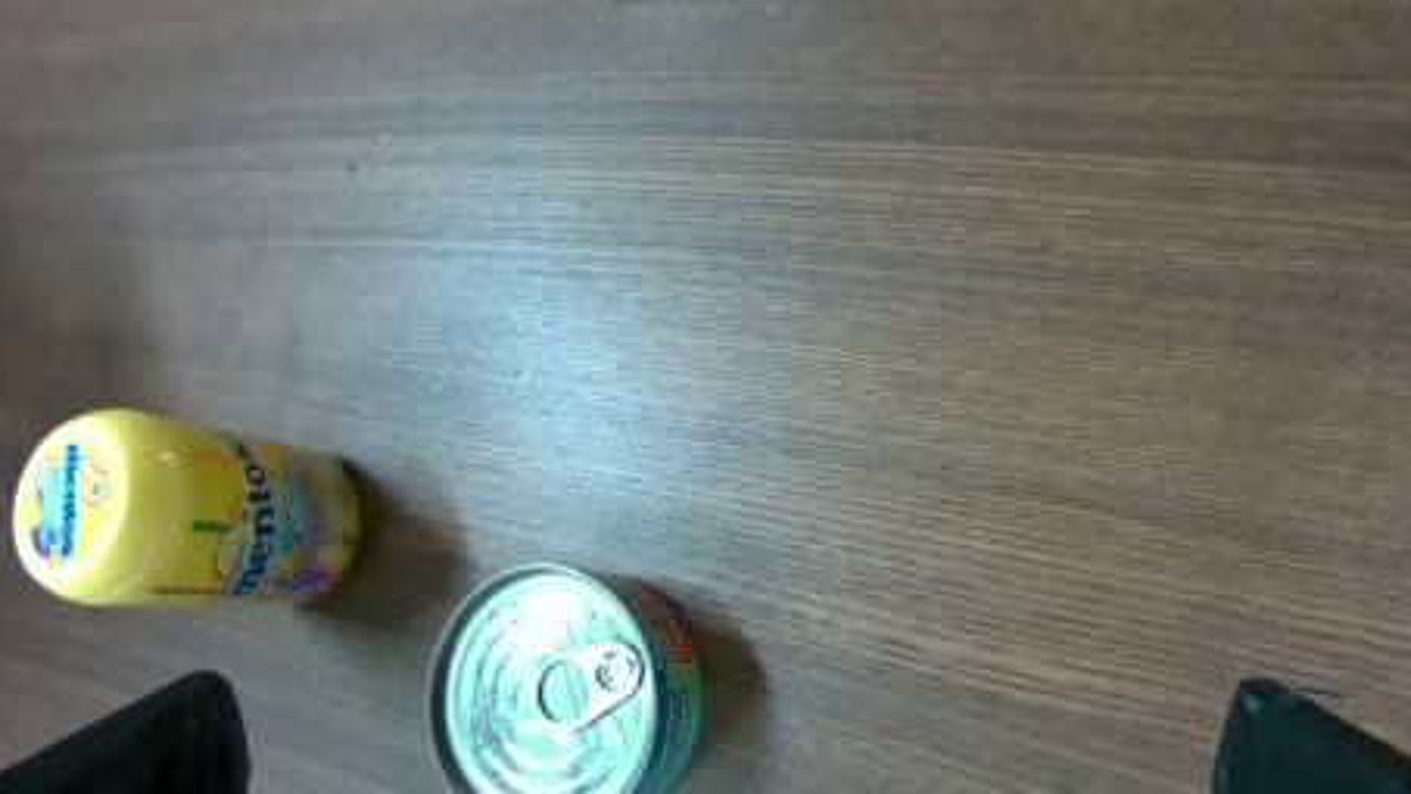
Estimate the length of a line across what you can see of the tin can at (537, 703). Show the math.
Physical size ~ 8.0 cm
Endpoints: (431, 703), (702, 703)
Size in pixels = 702 - 431 = 271 px
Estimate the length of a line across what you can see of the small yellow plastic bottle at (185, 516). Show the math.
Physical size ~ 5.3 cm
Endpoints: (185, 425), (185, 602)
Size in pixels = 602 - 425 = 177 px
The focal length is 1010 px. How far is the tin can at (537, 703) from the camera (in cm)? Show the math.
Distance from the camera = focal length * physical size / size in pixels = 1010 * 8.0 / 271 = 29.8 cm
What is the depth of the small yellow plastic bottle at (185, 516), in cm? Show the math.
Distance from the camera = focal length * physical size / size in pixels = 1010 * 5.3 / 177 = 30.2 cm
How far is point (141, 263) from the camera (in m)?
0.441
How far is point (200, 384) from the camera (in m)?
0.409
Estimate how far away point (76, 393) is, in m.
0.438
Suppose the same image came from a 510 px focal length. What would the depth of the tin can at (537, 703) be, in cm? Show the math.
Distance from the camera = focal length * physical size / size in pixels = 510 * 8.0 / 271 = 15.1 cm
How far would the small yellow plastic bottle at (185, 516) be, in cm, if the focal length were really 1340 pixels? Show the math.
Distance from the camera = focal length * physical size / size in pixels = 1340 * 5.3 / 177 = 40.1 cm
